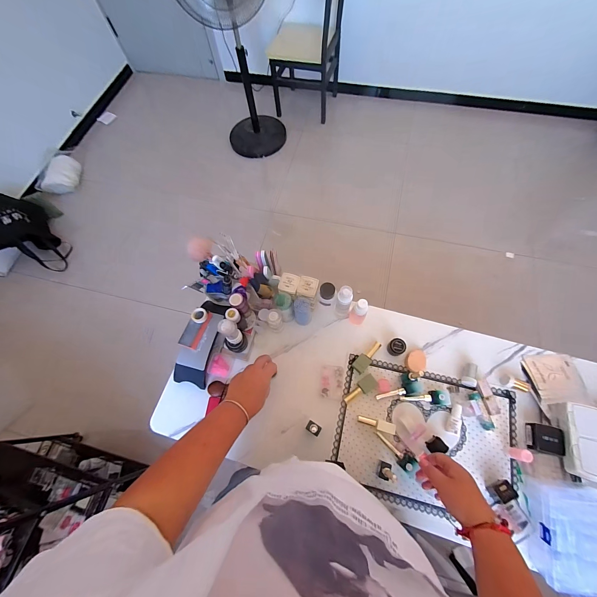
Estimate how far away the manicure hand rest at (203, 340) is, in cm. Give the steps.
Endpoints: (211, 301), (183, 382)
Real size ≈ 21.4 cm
Apparent size = √((211 − 183)² + (382 − 301)²) = 86 px
Focal length ≈ 280 px
Depth = focal length × real size / apparent size = 280 × 21.4 / 86 = 69.7 cm
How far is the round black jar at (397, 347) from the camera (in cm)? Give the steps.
Endpoints: (386, 347), (406, 347)
Real size ≈ 5.0 cm
Apparent size = 406 − 386 = 20 px
Depth = focal length × real size / apparent size = 280 × 5.0 / 20 = 70.0 cm
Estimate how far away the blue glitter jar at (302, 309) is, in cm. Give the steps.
Endpoints: (302, 297), (302, 325)
Real size ≈ 7.3 cm
Apparent size = 325 − 297 = 28 px
Depth = focal length × real size / apparent size = 280 × 7.3 / 28 = 73.0 cm
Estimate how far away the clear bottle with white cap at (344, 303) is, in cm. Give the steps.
Endpoints: (346, 285), (341, 317)
Real size ≈ 7.8 cm
Apparent size = √((346 − 341)² + (317 − 285)²) = 32 px
Depth = focal length × real size / apparent size = 280 × 7.8 / 32 = 68.2 cm
